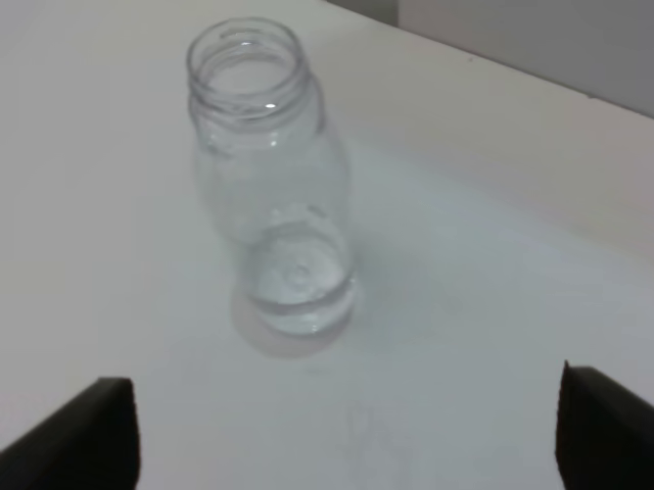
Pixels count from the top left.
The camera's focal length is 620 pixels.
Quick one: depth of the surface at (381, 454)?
30.9 cm.

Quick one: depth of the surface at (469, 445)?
31.1 cm.

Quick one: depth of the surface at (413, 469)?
30.5 cm.

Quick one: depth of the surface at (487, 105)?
45.5 cm.

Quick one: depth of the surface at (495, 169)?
42.1 cm.

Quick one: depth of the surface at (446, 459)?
30.7 cm.

